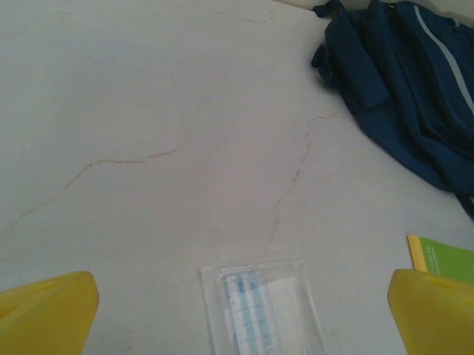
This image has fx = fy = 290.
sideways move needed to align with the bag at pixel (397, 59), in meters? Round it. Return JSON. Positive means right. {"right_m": 0.19}
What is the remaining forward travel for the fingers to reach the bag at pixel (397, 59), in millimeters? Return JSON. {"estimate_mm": 308}
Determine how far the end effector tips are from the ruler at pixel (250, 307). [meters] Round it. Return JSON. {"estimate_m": 0.13}
